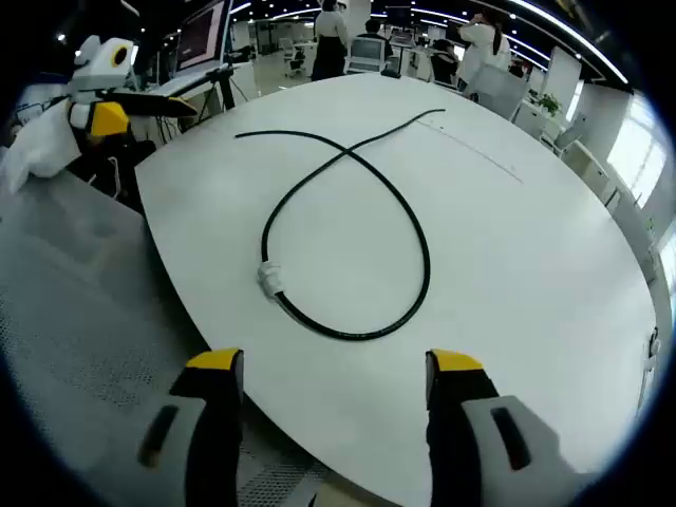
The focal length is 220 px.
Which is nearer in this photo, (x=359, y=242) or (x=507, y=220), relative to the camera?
(x=359, y=242)

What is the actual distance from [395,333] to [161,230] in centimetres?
33.1

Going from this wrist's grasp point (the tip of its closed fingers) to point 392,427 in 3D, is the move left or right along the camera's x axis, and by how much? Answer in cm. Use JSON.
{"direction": "right", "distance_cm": 4.0}

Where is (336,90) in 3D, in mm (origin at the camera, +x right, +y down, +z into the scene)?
(-7, -519, 564)

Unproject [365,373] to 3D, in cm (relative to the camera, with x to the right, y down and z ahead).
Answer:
(2.3, 10.0, 16.7)

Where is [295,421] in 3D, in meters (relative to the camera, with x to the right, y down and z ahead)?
(-0.035, 0.136, 0.141)

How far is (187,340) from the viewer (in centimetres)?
18.1

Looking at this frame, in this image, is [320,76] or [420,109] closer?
[420,109]

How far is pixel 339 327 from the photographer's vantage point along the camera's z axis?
7.44 inches

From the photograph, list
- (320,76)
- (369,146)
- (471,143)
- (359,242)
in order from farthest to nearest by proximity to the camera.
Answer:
(320,76) → (471,143) → (369,146) → (359,242)

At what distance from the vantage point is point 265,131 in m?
0.385

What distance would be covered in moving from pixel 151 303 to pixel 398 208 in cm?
32.9

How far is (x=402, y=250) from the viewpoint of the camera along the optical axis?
0.235 meters

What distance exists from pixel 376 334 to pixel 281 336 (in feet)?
0.273

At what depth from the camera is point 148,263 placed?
219 millimetres

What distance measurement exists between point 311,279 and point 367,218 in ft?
0.331

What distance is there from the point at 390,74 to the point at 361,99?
1.645 feet

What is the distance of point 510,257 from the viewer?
235 mm

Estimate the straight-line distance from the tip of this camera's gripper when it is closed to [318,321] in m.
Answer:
0.070

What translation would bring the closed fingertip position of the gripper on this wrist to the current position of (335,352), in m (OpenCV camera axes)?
(-0.007, 0.022, 0.051)

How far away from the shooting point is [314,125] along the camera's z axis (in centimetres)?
39.9

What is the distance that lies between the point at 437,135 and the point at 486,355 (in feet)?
1.439

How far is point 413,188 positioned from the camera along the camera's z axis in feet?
0.964

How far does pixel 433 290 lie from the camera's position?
0.210 m

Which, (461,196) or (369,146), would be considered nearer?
(461,196)

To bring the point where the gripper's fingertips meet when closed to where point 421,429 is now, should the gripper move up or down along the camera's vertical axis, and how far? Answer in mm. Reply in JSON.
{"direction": "down", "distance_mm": 88}

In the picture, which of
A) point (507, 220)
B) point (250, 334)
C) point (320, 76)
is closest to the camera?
point (250, 334)
